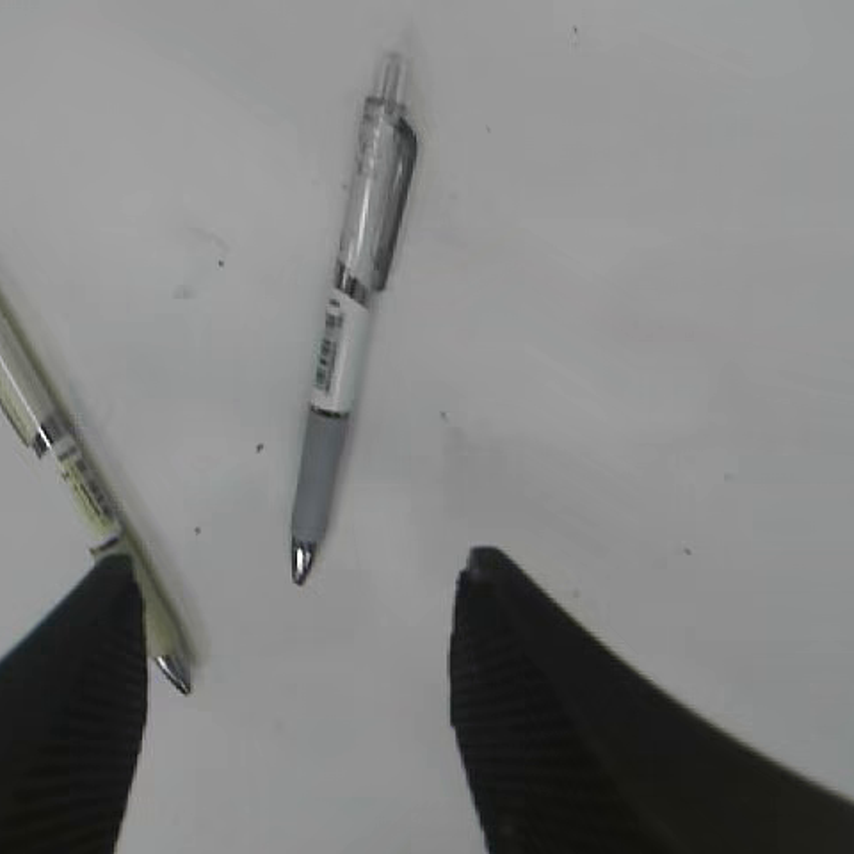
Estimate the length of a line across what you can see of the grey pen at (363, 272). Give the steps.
Actual size ≈ 15.0 cm
Edges: (307, 576), (403, 57)
Apparent size = √((403 - 307)² + (576 - 57)²) = 528 px
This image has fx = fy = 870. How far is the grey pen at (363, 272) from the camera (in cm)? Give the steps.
Depth = focal length × actual size / apparent size = 870 × 15.0 / 528 = 24.7 cm
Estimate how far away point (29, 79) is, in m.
0.241
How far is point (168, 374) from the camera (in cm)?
25.9
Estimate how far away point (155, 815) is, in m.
0.301
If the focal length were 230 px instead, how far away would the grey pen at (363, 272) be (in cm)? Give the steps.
Depth = focal length × actual size / apparent size = 230 × 15.0 / 528 = 6.5 cm
